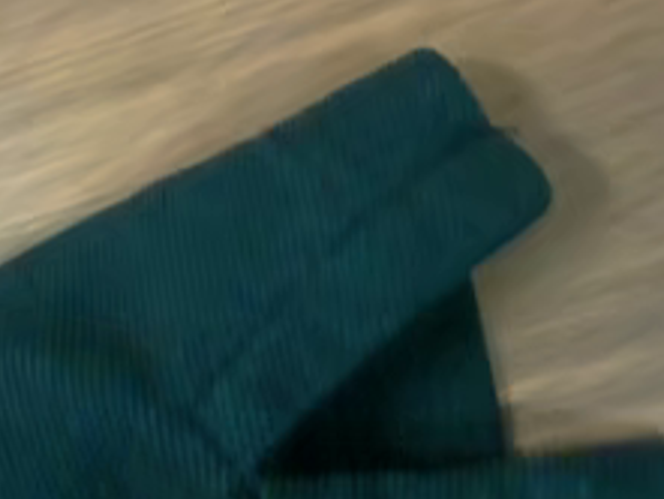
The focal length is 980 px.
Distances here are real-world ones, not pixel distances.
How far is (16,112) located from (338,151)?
4.0 centimetres

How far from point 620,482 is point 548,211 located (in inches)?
1.13

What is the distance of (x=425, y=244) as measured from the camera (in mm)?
104

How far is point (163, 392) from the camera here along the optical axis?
10.5 cm

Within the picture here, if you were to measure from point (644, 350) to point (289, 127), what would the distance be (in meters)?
0.044

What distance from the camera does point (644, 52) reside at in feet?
0.364

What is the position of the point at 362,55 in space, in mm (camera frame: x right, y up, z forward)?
(3, 22, 114)

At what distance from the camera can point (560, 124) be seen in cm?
11.0

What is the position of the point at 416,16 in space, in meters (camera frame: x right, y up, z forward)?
(0.009, 0.027, 0.114)

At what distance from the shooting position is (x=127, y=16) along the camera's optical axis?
11.8cm

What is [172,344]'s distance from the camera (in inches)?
4.18

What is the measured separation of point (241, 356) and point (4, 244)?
32 millimetres

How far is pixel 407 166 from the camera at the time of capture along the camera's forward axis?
107 mm

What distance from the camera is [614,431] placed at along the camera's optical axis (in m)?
0.101

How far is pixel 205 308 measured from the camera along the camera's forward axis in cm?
10.7

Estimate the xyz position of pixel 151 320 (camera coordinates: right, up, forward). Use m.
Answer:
(-0.020, -0.008, 0.107)

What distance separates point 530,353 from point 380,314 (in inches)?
0.63
